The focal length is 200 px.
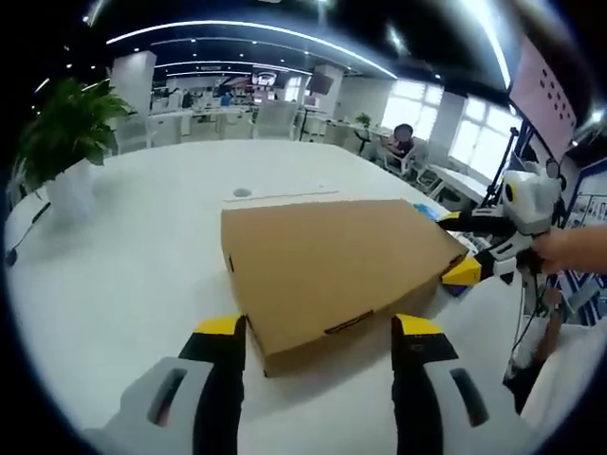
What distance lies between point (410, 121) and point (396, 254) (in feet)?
17.600

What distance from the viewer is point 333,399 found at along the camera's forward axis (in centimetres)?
14.1

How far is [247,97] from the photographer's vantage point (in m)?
4.292

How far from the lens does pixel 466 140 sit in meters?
3.151

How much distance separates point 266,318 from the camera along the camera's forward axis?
11.4 cm

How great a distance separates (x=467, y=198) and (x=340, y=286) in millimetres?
2632

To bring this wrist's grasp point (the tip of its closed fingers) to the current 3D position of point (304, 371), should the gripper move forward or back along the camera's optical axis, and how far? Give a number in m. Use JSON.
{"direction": "forward", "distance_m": 0.039}

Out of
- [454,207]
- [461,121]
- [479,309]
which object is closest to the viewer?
[479,309]

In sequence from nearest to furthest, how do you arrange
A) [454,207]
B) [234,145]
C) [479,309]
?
1. [479,309]
2. [234,145]
3. [454,207]

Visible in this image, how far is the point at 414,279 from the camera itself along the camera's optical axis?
166 millimetres

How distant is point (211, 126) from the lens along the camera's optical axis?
4.337 meters

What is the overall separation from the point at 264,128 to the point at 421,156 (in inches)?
100.33

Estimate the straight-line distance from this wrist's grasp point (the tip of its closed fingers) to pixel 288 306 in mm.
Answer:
15

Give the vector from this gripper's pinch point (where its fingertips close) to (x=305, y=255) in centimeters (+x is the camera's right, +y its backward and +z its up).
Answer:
(-0.5, -4.2, 3.0)

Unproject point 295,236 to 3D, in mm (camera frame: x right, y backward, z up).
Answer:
(-18, -183, -5)

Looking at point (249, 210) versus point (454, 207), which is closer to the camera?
point (249, 210)

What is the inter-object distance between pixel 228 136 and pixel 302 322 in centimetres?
300.6

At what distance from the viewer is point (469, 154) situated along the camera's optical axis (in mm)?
3152

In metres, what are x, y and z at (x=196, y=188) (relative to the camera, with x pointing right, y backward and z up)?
(-0.277, -0.403, 0.101)

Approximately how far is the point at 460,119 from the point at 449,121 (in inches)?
12.07

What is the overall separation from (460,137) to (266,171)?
472.7 centimetres

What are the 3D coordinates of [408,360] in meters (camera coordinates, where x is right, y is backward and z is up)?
(0.040, -0.066, -0.056)

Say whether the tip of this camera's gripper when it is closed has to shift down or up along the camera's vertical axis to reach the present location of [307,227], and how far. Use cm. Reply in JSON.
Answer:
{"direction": "up", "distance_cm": 5.4}

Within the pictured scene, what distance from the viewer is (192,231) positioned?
0.288 m

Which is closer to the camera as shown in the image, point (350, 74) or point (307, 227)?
point (307, 227)

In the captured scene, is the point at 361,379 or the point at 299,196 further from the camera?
the point at 299,196

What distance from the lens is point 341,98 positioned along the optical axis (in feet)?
18.188
